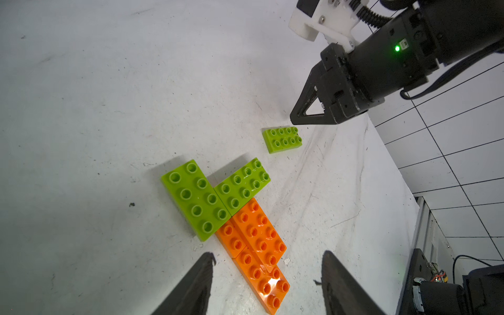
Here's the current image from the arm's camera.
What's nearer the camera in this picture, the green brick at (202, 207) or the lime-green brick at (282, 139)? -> The green brick.
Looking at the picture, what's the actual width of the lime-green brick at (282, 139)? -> 33 mm
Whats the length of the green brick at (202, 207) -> Maybe 62 mm.
